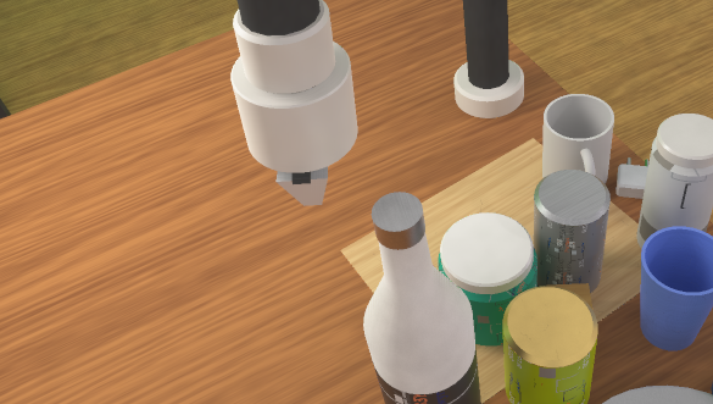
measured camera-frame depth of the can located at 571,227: 63.2 cm
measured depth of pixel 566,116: 80.2 cm
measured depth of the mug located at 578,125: 81.0 cm
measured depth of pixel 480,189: 82.9 cm
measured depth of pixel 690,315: 61.0 cm
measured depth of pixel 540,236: 66.8 cm
